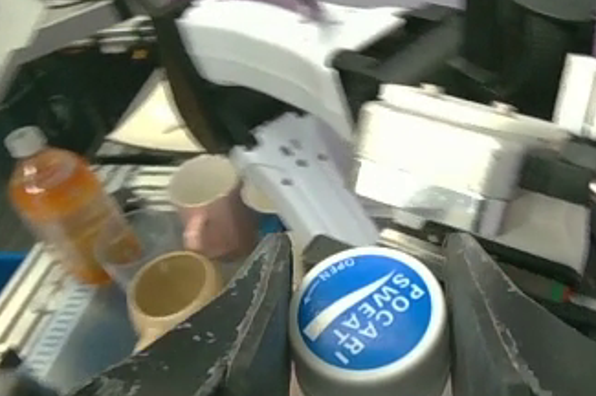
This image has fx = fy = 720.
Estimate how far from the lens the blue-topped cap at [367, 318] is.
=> Approximately 5 inches
